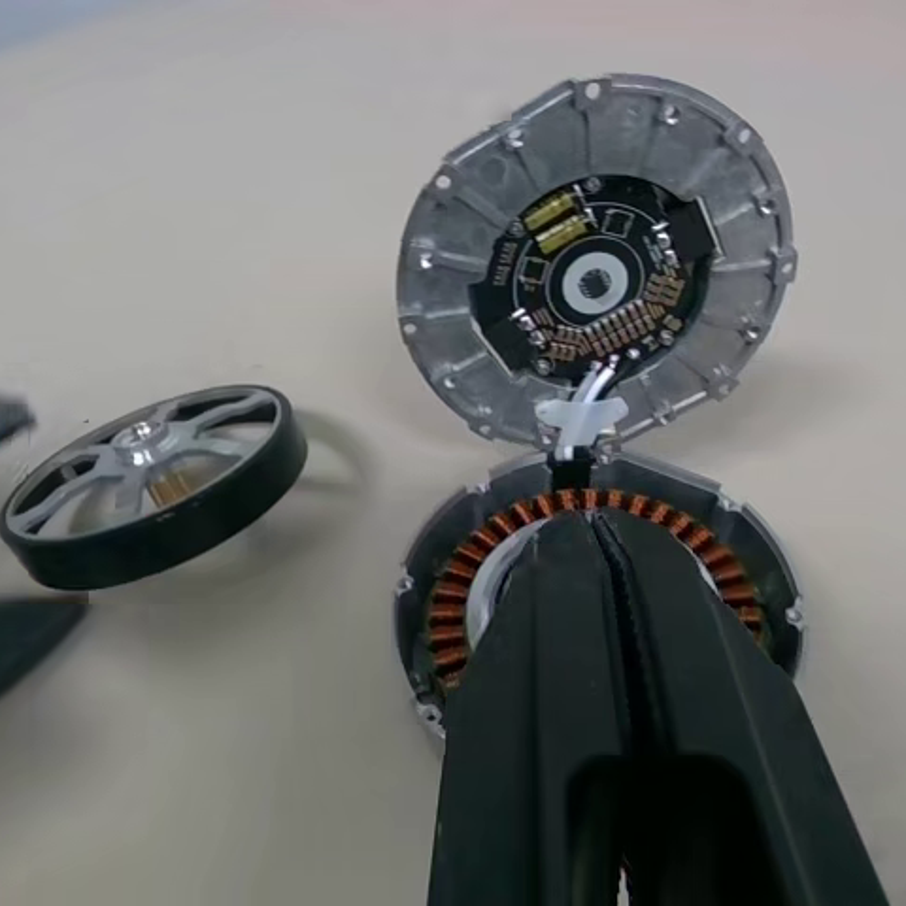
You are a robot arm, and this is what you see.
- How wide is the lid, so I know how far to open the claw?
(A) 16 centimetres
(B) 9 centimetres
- B
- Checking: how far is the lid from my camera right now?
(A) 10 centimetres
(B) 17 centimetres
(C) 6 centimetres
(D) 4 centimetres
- B
